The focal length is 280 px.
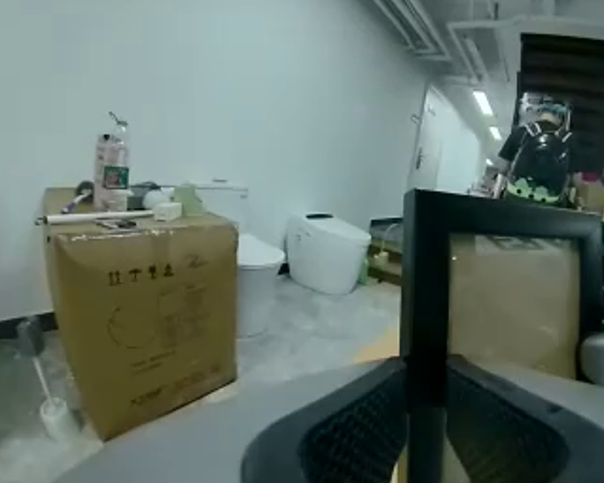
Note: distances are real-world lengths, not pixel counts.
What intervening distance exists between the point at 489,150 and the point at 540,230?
22.477ft

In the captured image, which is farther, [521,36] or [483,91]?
[483,91]

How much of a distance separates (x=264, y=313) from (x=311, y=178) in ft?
3.737

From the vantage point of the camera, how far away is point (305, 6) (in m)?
1.684

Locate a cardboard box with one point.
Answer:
(141, 307)

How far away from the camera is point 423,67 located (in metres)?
3.004

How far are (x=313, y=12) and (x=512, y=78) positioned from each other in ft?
8.864

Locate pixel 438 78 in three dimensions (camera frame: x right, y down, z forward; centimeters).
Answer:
(174.6, -232.0, 330.7)

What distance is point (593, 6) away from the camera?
1046mm

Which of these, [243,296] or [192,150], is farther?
[192,150]

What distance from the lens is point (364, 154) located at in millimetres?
2618

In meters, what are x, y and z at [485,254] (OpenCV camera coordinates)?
(0.073, 0.007, 0.099)

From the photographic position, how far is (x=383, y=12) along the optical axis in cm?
220.3

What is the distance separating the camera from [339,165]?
2411 millimetres

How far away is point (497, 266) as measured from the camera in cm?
9.8

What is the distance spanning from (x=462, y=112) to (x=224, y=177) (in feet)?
14.550

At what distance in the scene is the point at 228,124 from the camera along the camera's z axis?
64.64 inches

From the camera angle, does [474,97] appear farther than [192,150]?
Yes
